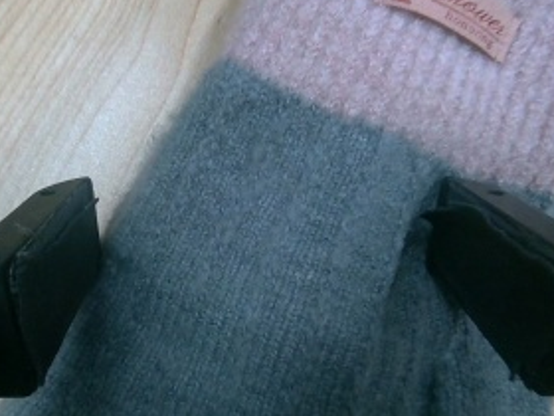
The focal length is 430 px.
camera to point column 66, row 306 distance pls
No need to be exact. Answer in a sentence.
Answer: I'd estimate 7 centimetres.
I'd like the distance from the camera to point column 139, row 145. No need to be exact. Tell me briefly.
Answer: Estimated at 11 centimetres.
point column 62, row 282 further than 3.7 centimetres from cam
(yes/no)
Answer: yes
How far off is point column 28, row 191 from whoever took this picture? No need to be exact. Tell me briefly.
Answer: Looks like 10 centimetres.
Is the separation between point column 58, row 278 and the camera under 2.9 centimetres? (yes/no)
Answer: no
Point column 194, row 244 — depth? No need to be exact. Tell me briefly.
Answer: Estimated at 9 centimetres.
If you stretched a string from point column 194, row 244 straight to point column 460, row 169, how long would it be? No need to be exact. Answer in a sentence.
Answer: The distance is about 5 centimetres.
